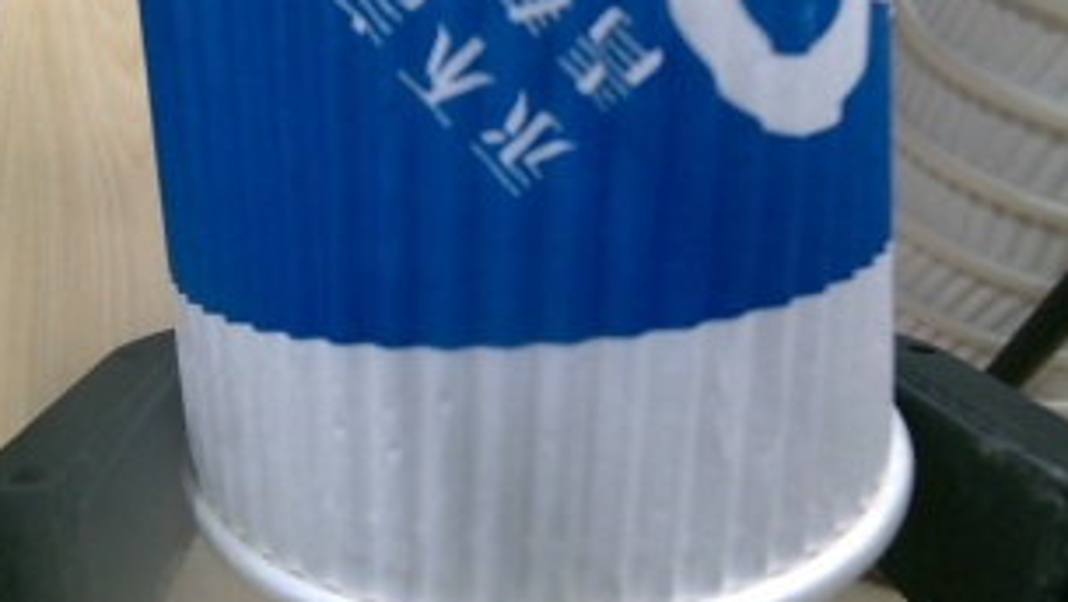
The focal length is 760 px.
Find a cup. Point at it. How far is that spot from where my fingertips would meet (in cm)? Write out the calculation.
Where the fingertips would meet: at (503, 362), depth: about 11.2 cm
Cup: at (526, 250), depth: about 5.1 cm
Forward = object depth - fingertip depth = 5.1 - 11.2 = -6.1 cm
Right of the fingertips: about -0.3 cm
Down from the fingertips: about -1.1 cm
Total distance = sqrt(forward^2 + right^2 + down^2) = sqrt((-6.1)^2 + (-0.3)^2 + (-1.1)^2) = 6.2 cm
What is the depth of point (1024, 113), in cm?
11.6
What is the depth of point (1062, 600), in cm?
6.4
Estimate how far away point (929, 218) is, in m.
0.138
